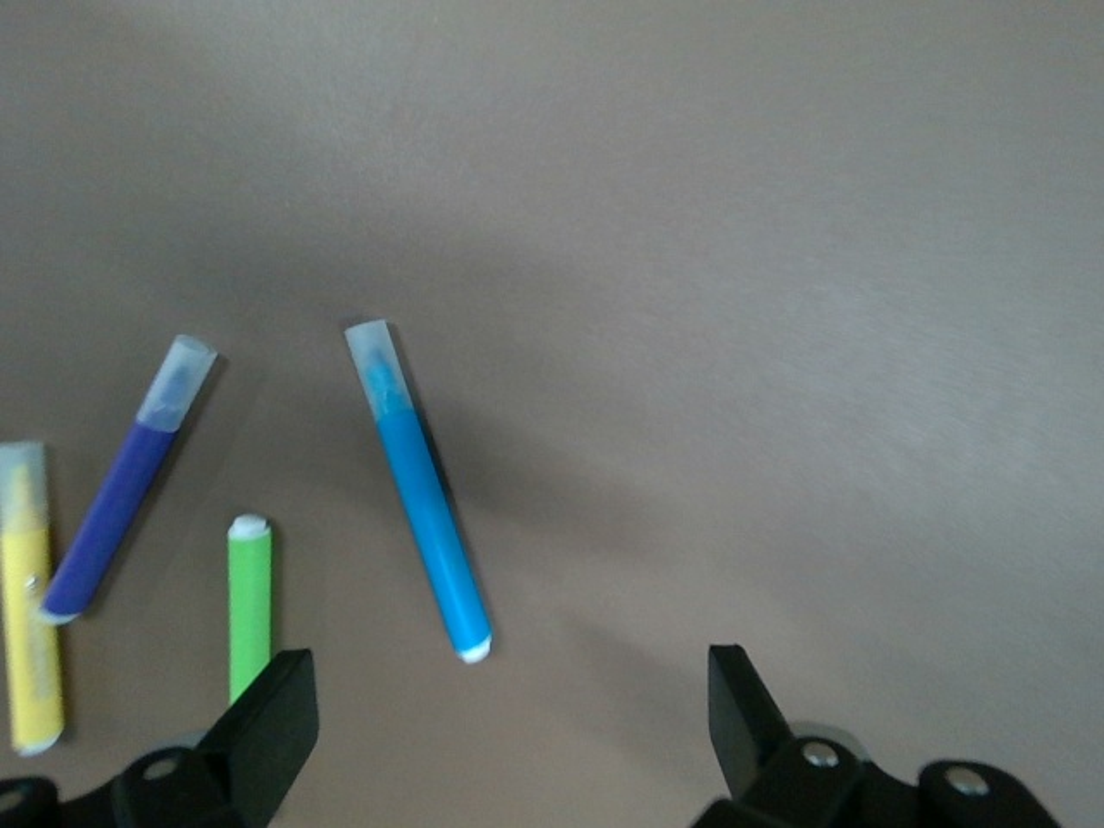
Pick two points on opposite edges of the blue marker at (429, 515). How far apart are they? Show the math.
Actual size ≈ 13.1 cm
Edge pixels: (363, 324), (479, 659)
Size in pixels = sqrt((479 - 363)^2 + (659 - 324)^2) = 355 px
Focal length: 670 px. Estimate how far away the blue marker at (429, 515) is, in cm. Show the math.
Distance = focal length * actual size / size in pixels = 670 * 13.1 / 355 = 24.7 cm
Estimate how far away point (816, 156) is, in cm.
22.3
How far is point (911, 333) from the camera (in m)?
0.23
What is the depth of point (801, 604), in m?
0.25
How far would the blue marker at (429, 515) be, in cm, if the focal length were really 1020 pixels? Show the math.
Distance = focal length * actual size / size in pixels = 1020 * 13.1 / 355 = 37.6 cm
